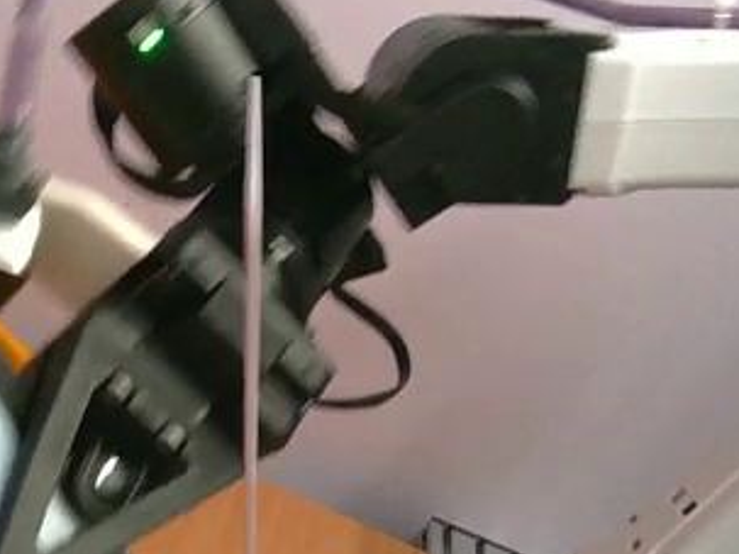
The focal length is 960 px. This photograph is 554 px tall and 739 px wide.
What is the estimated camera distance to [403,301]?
0.75 meters

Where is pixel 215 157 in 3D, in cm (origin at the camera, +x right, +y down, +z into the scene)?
(-5.2, -4.0, 32.5)

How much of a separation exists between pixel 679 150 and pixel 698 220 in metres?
0.40

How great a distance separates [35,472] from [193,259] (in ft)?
0.24

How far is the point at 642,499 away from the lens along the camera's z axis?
79.4cm

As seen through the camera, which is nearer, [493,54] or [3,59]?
[493,54]

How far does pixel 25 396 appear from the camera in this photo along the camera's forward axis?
262 mm

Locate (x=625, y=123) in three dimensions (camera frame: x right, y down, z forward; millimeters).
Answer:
(85, -51, 345)

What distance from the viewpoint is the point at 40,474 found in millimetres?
244

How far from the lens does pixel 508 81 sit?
325 mm

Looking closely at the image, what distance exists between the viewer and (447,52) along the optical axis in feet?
1.08

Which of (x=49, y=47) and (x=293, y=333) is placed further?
(x=49, y=47)

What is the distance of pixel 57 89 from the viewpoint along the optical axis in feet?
2.38

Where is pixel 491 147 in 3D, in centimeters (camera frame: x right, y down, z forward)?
(3.9, -4.1, 32.8)

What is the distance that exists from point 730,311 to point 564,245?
133 mm

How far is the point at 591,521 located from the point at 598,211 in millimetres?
259

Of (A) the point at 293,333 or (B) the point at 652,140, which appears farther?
(B) the point at 652,140

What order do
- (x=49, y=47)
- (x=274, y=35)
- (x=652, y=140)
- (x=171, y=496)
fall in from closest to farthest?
(x=171, y=496)
(x=274, y=35)
(x=652, y=140)
(x=49, y=47)

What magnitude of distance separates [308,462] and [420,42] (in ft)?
1.67

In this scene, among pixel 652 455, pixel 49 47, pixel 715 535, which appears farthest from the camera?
pixel 652 455

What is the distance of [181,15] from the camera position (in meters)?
0.31

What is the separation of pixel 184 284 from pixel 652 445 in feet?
1.96

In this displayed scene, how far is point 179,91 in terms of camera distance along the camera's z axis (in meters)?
0.32
